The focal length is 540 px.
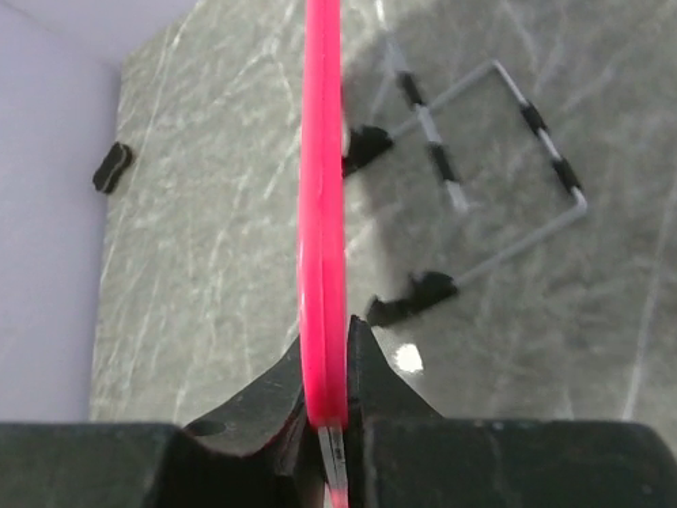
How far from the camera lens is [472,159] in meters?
0.417

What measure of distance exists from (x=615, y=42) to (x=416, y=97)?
0.525 ft

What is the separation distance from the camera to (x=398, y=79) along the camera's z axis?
48.3cm

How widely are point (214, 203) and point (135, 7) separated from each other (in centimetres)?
35.3

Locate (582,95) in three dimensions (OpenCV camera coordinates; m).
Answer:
(0.173, -0.113, 0.373)

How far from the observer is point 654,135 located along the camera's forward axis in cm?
33.7

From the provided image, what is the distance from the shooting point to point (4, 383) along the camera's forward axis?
628 mm

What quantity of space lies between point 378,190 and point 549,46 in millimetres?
175

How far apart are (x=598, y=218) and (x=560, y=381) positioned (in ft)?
0.362

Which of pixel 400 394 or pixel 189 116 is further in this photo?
pixel 189 116

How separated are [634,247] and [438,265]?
0.139m

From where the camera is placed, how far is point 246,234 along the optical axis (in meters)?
0.562

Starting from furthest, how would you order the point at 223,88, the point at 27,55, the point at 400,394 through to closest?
the point at 27,55
the point at 223,88
the point at 400,394

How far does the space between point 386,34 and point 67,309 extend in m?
0.525

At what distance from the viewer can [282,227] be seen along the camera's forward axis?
1.742 feet

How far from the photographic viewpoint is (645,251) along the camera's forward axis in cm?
32.3

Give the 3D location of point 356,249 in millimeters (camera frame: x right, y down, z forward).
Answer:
(16, -4, 466)

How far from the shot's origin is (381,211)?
46.0 centimetres

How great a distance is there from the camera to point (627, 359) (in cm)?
31.5

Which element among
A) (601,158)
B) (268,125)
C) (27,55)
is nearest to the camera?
(601,158)

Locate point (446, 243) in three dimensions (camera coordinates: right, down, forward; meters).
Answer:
(0.084, -0.008, 0.413)

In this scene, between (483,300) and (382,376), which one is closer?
(382,376)

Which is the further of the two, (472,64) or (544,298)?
(472,64)
